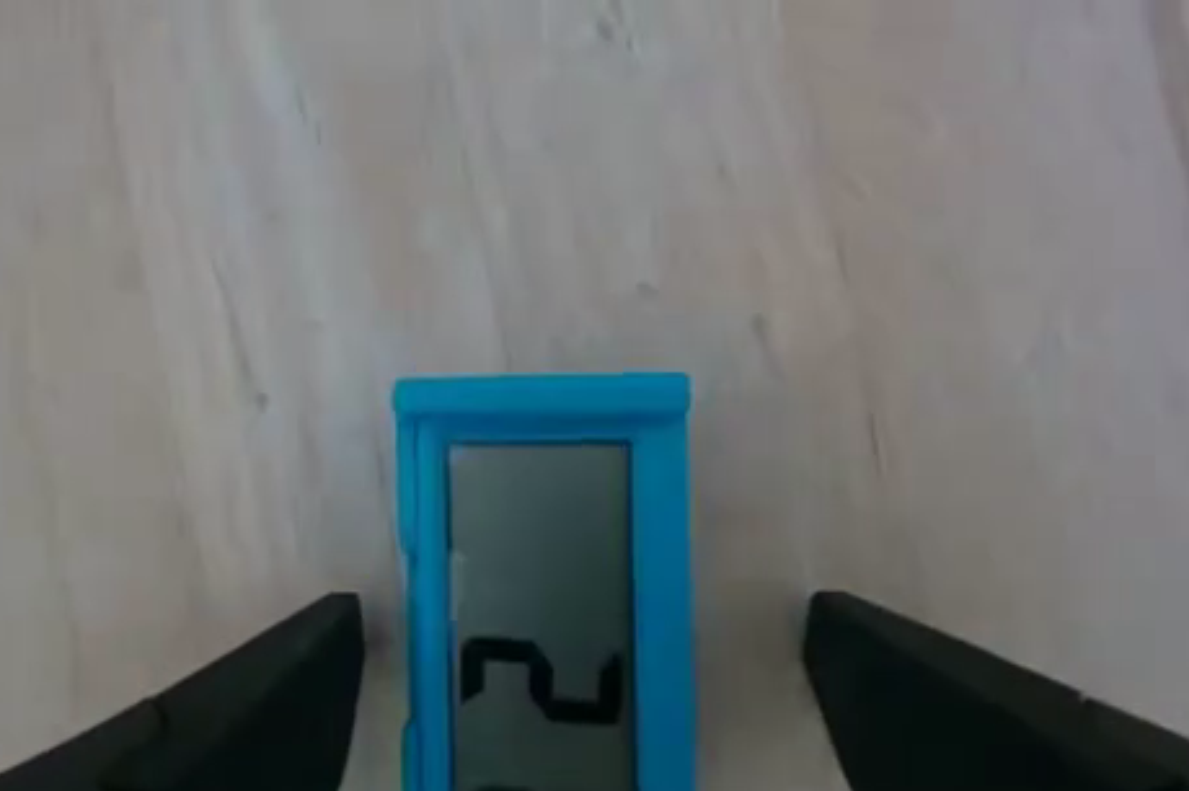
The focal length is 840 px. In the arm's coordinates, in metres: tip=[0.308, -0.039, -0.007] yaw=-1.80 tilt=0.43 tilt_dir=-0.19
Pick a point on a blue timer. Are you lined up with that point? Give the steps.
Blue timer: pixel (544, 642)
Where the gripper would land: (583, 619)
Gap right in the image ≈ -0.005 m
Gap up in the image ≈ -0.001 m
Image right, in the arm's axes = (cos(yaw), sin(yaw)) = (cos(-1.80), sin(-1.80)) = (-0.227, -0.974)
Image up, in the arm's axes = (-sin(yaw), cos(yaw)) = (0.974, -0.227)
Move = gap right × image right + gap up × image up = -0.005 × (-0.227, -0.974) + (-0.001) × (0.974, -0.227) = (0.000, 0.005) m
Goal = tip + move = (0.308, -0.039) + (0.000, 0.005) = (0.308, -0.034) m
Length of the move = √(0.000² + 0.005²) = 0.005 m
Lined up (within 0.02 m)? 0.005 < 0.02, so yes
